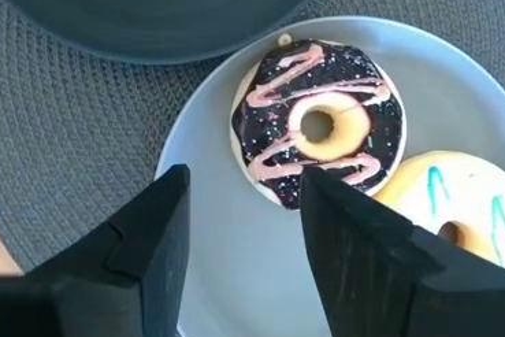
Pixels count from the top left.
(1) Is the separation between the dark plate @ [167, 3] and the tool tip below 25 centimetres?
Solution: yes
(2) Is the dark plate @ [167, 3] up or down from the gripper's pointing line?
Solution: up
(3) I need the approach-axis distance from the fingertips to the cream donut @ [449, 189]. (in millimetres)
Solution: roughly 82 millimetres
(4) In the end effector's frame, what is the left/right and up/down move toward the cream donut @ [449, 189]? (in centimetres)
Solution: right: 10.1 centimetres, then down: 4.4 centimetres
